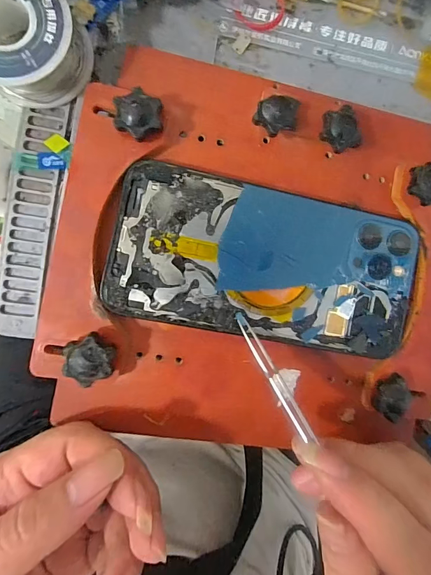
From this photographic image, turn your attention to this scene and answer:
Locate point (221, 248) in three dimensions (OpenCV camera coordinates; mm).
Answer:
(4, -21, 179)

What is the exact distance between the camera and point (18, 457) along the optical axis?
0.178 meters

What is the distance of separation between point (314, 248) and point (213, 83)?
106 mm

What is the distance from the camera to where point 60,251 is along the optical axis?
0.178m

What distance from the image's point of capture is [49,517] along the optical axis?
5.97 inches

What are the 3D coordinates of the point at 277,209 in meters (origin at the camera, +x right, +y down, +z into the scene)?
(0.033, -0.042, 0.180)

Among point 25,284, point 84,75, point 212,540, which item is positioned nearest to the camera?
point 84,75

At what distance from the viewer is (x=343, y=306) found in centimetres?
18.8

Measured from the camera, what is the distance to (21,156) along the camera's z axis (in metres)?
0.185

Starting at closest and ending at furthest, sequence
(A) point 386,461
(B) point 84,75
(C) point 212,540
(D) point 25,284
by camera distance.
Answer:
(A) point 386,461 → (B) point 84,75 → (D) point 25,284 → (C) point 212,540

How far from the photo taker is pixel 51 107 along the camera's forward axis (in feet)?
0.601

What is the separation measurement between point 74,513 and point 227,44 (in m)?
0.230

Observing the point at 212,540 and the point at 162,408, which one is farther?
the point at 212,540

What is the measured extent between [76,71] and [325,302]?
176 millimetres

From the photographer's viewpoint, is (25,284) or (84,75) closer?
(84,75)

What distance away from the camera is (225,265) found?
0.592 ft

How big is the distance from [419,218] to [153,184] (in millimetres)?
146

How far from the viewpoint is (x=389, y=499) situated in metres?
0.142

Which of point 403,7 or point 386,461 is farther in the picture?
point 403,7

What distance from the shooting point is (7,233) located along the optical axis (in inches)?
7.56

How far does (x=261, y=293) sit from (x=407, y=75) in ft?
0.527

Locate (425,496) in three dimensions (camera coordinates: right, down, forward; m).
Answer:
(0.086, 0.084, 0.148)

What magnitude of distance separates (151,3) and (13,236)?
14.4cm
